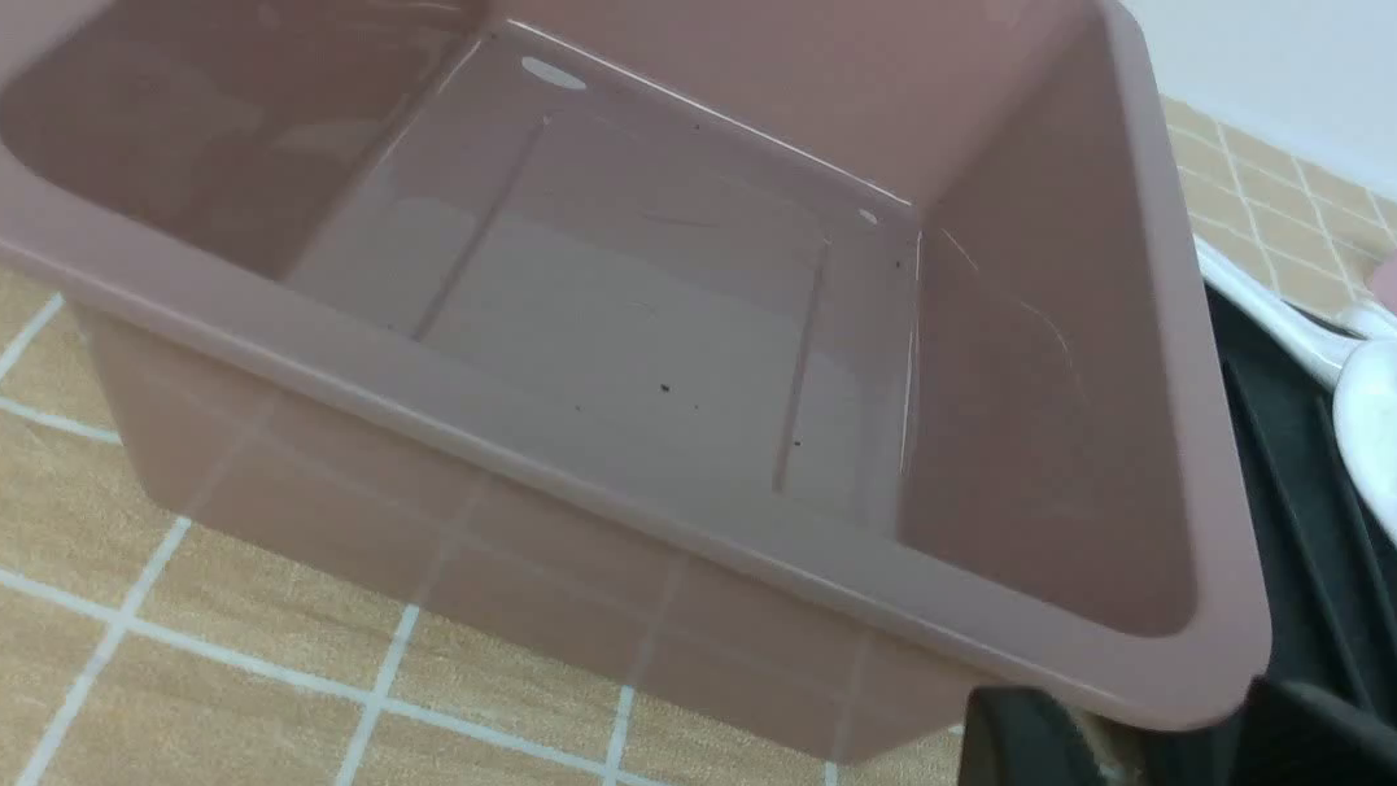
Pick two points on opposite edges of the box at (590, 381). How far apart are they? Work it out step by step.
True span ≈ 20.5 cm
Endpoints: (101, 381), (1221, 381)
Span in pixels = 1221 − 101 = 1120 px
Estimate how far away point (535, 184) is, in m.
0.35
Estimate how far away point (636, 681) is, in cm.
24.1
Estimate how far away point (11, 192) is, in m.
0.15
